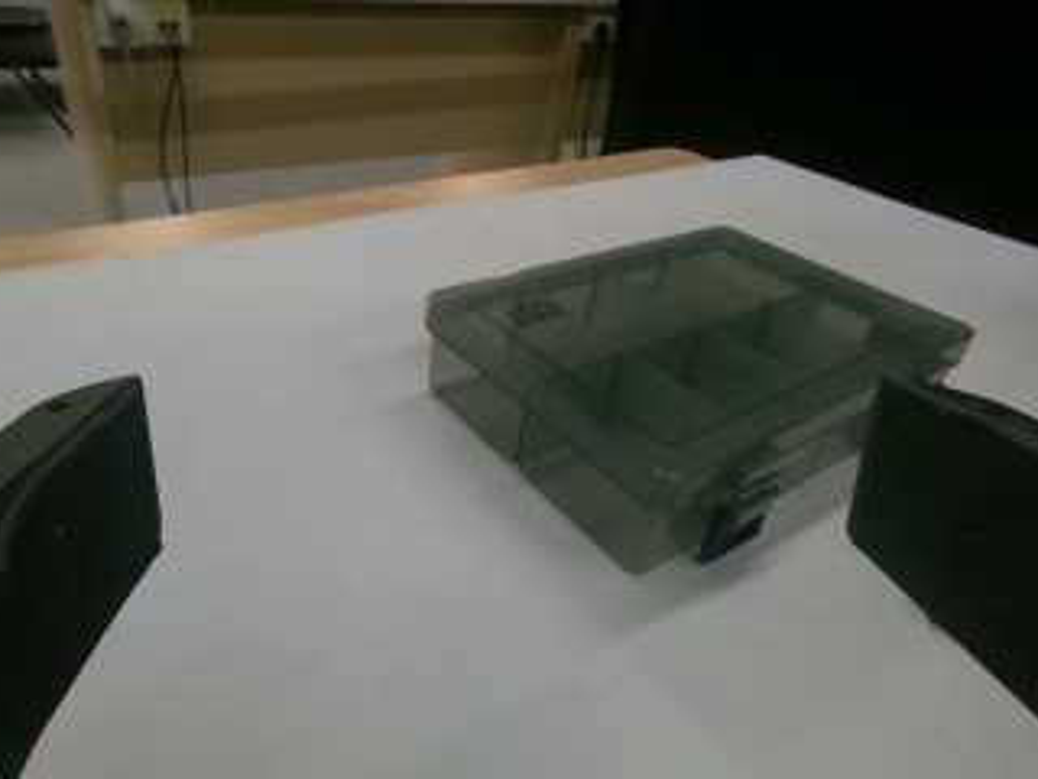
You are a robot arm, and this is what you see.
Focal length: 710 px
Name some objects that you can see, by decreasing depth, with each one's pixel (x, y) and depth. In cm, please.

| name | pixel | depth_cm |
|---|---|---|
| black power cable | [176, 98] | 145.4 |
| transparent grey plastic box | [663, 394] | 24.9 |

